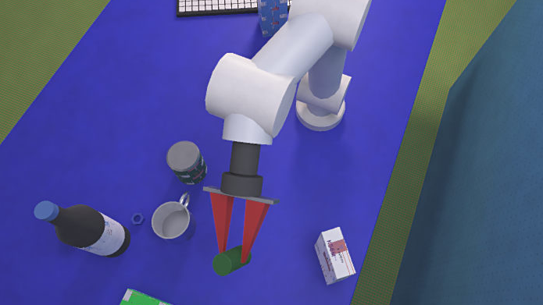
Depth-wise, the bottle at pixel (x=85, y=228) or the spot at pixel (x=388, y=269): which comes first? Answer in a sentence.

Comparing the bottle at pixel (x=85, y=228) and the spot at pixel (x=388, y=269), the smaller distance from the camera belongs to the bottle at pixel (x=85, y=228).

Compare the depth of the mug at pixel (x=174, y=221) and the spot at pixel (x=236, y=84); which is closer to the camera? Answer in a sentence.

Comparing the mug at pixel (x=174, y=221) with the spot at pixel (x=236, y=84), the nearer to the camera is the spot at pixel (x=236, y=84).

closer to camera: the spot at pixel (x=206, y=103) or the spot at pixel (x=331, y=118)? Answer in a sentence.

Between the spot at pixel (x=206, y=103) and the spot at pixel (x=331, y=118), the lens is nearest to the spot at pixel (x=206, y=103).

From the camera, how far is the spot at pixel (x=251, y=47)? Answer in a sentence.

Looking through the camera, the spot at pixel (x=251, y=47) is about 115.3 cm away.

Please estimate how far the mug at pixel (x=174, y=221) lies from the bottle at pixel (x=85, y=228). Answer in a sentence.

A straight line from the mug at pixel (x=174, y=221) to the bottle at pixel (x=85, y=228) would be 23.4 cm long.

